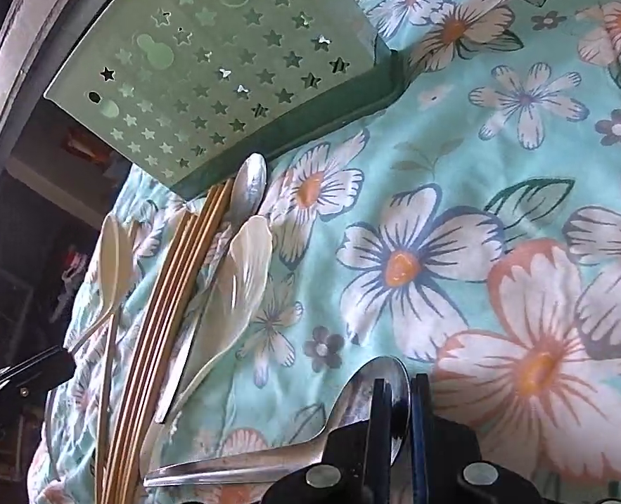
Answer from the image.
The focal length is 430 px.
Can you see the metal spoon?

yes

Report the point-to-point distance between the surface at 181,136 and the surface at 529,423. In inches, please.

Estimated: 10.0 inches.

